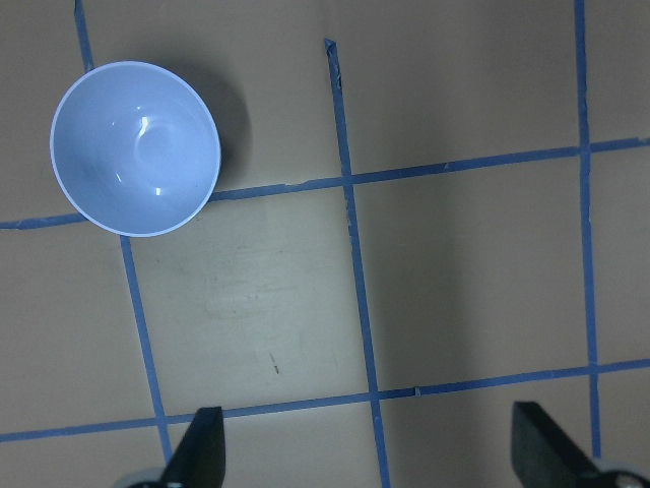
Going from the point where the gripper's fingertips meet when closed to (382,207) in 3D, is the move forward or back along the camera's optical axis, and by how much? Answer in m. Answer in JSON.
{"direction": "forward", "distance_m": 0.326}

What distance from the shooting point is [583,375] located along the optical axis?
20.23 inches

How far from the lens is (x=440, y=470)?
53.6cm

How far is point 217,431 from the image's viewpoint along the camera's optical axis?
0.138m

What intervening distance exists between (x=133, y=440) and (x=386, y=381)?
0.294 meters

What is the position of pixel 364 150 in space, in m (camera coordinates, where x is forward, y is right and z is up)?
(0.477, 0.037, 0.096)

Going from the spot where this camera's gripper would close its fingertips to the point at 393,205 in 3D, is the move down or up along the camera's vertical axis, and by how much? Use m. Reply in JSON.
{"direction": "up", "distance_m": 0.099}

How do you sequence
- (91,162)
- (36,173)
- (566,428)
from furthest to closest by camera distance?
(566,428)
(36,173)
(91,162)

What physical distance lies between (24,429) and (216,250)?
0.308m

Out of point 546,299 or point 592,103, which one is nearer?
point 592,103

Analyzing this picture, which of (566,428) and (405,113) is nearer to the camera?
(405,113)

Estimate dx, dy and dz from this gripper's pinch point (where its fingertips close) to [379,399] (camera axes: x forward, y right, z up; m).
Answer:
(0.361, 0.045, -0.112)

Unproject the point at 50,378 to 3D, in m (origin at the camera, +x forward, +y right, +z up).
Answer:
(0.522, -0.308, -0.148)

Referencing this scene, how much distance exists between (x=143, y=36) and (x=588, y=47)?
1.421 ft

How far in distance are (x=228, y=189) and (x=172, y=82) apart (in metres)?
0.117

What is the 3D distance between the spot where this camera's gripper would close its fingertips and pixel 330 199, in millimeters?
342

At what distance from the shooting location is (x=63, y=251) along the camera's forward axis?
498mm

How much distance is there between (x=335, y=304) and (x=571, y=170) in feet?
0.910

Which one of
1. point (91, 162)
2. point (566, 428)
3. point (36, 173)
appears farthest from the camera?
point (566, 428)

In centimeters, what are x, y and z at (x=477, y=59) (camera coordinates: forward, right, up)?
(46.1, 14.7, 18.2)

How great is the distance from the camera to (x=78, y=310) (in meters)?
0.509

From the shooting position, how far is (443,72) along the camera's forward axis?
463mm

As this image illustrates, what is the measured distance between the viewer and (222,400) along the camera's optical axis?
524mm

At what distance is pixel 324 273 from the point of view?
1.637 feet

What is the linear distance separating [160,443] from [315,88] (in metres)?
0.424

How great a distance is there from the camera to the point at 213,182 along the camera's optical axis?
421 millimetres
